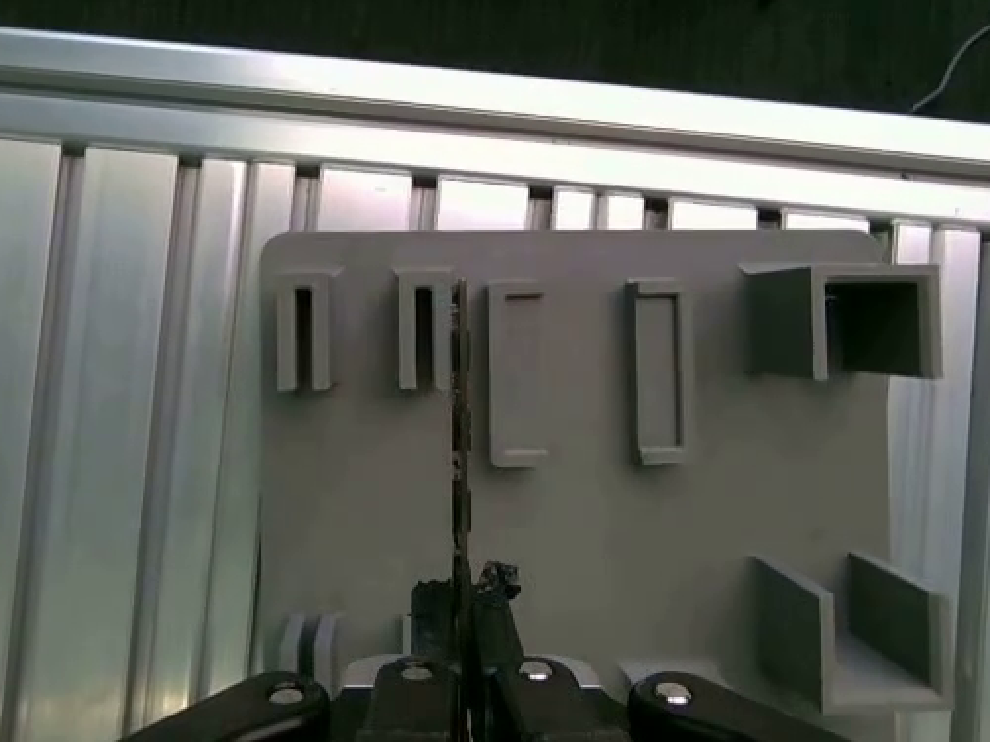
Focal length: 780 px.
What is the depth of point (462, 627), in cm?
13.9
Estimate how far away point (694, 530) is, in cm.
25.4
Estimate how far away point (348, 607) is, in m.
0.251
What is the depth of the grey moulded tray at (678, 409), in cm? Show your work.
Actual size ≈ 20.6 cm
Edges: (265, 469), (887, 473)
Apparent size = √((887 − 265)² + (473 − 469)²) = 622 px
Depth = focal length × actual size ÷ apparent size = 780 × 20.6 ÷ 622 = 25.8 cm
